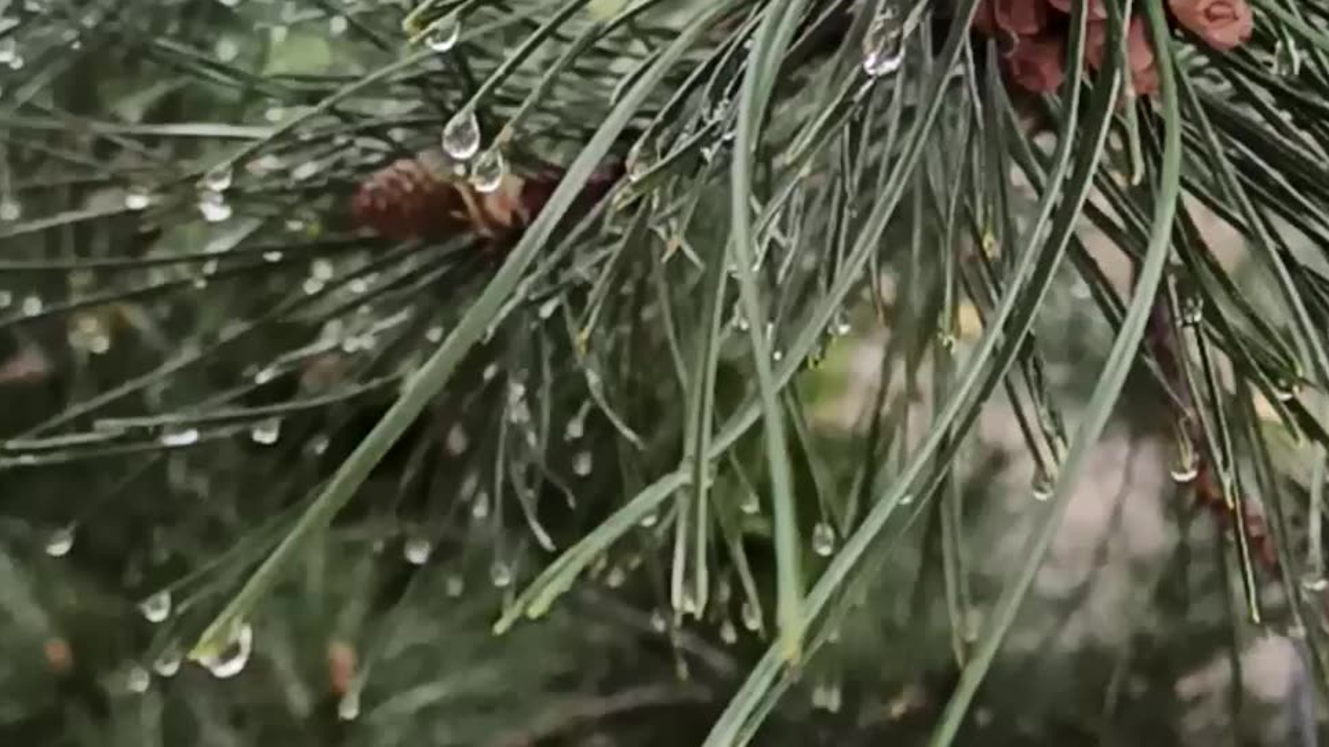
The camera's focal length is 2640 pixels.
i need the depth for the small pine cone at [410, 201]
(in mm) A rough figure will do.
The distance between the lens and the small pine cone at [410, 201] is 425 millimetres.

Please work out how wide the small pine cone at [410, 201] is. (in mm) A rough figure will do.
The physical width of the small pine cone at [410, 201] comes out to 13 millimetres.

